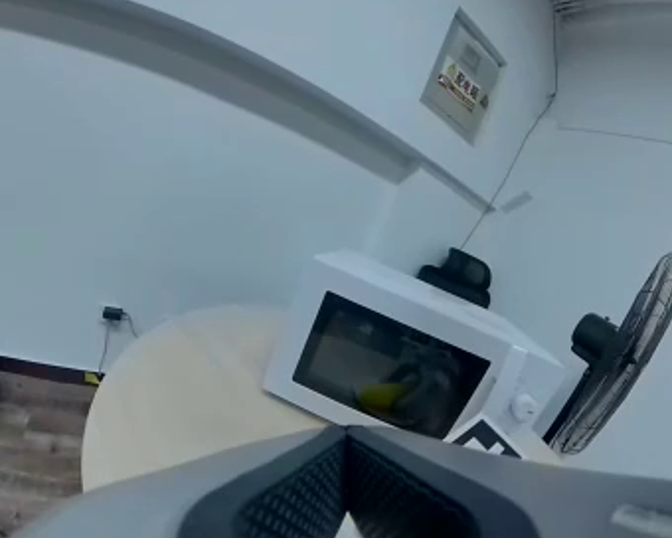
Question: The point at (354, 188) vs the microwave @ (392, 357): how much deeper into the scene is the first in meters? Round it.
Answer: 0.96 m

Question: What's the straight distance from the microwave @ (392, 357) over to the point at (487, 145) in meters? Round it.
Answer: 1.55 m

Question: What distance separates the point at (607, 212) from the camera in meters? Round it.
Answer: 1.24 m

